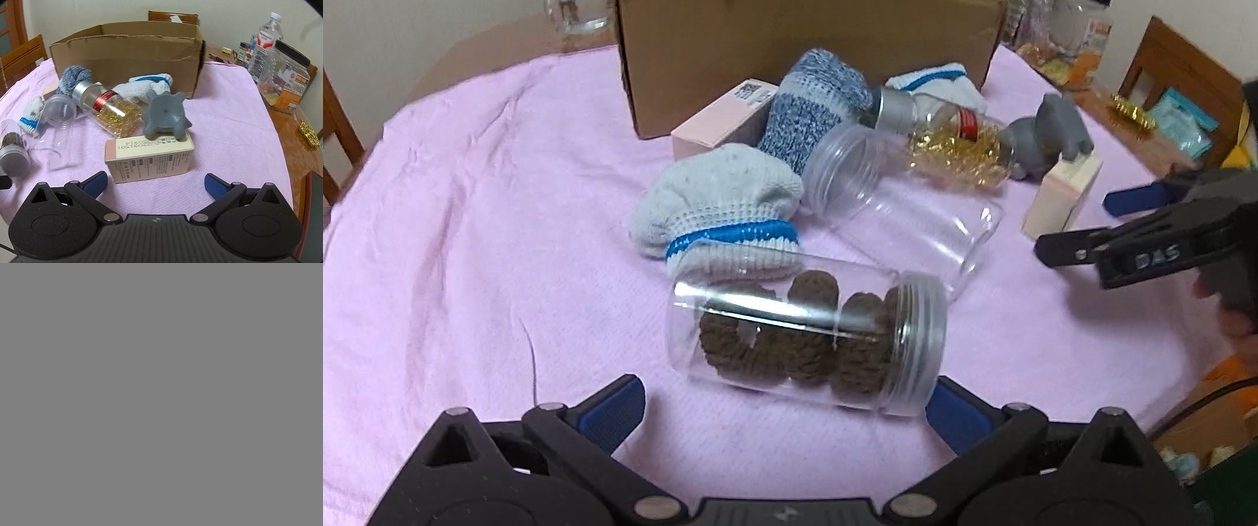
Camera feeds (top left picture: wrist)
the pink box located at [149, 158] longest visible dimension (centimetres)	7.6
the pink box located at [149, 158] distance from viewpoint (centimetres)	12.6
